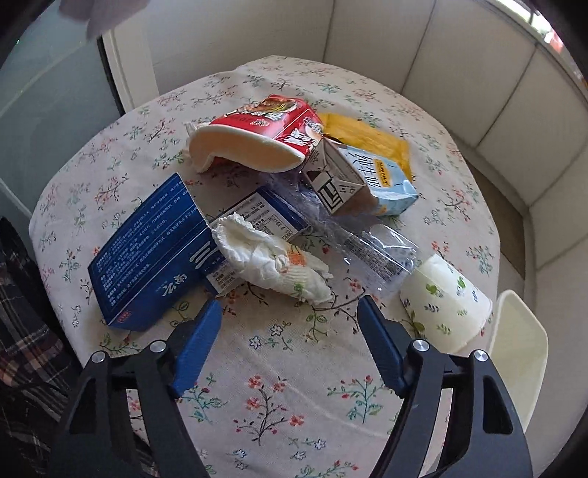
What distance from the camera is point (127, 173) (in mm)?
218

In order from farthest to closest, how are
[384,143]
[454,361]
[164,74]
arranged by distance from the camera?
[164,74] > [384,143] > [454,361]

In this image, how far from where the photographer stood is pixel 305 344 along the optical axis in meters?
0.159

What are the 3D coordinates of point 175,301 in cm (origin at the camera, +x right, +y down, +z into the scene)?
(-8.7, 4.4, 15.3)

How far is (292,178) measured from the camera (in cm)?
16.9

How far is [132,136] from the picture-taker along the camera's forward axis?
251 millimetres

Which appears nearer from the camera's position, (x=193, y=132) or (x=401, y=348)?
(x=401, y=348)

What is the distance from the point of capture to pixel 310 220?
0.167m

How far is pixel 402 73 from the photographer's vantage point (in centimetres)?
64.5

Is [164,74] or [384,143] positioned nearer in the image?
[384,143]

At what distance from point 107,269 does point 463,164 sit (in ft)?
1.639

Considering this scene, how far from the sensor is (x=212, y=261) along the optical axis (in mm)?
154

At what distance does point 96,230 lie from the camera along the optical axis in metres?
0.181

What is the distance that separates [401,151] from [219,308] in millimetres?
278

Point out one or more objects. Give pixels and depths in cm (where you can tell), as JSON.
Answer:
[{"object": "milk carton", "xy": [364, 180], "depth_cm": 13.0}, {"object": "yellow packet", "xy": [368, 140], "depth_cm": 23.7}, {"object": "white bin", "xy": [518, 360]}, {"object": "red noodle cup", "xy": [257, 136], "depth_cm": 13.2}, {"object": "clear wrapper", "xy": [368, 250]}, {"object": "blue box", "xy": [151, 254], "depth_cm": 12.5}]

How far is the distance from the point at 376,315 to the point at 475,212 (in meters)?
0.281

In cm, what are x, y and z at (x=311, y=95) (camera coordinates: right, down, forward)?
(3.4, -22.6, 29.3)

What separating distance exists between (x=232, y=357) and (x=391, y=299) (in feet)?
0.459
